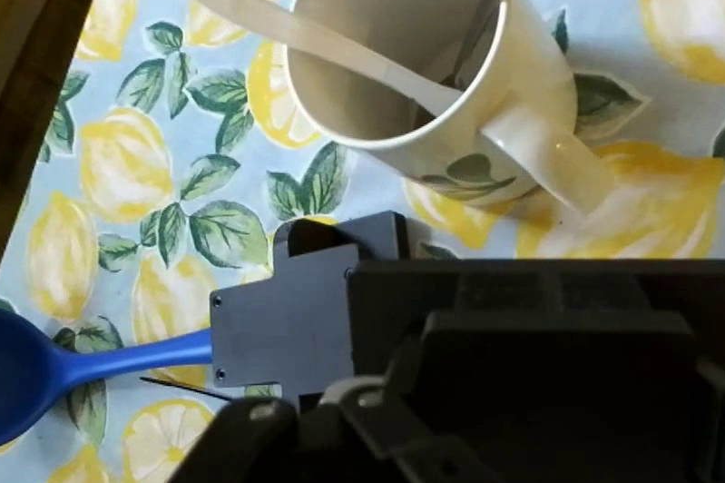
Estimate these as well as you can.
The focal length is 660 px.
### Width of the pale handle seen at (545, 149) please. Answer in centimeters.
1.8 centimeters

